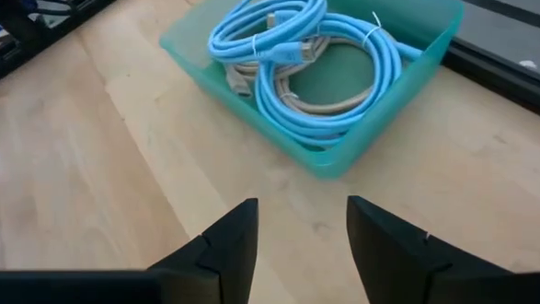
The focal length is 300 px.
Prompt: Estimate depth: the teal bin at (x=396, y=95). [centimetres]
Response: Approximately 24.0 centimetres

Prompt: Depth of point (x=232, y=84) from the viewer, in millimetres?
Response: Approximately 320 millimetres

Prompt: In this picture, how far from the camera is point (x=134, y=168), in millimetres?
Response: Approximately 347 millimetres

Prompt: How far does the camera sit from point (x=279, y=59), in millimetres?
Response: Approximately 272 millimetres

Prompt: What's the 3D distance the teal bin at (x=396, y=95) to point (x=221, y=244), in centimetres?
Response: Approximately 21.7 centimetres

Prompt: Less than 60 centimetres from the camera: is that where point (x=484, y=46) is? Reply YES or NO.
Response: YES

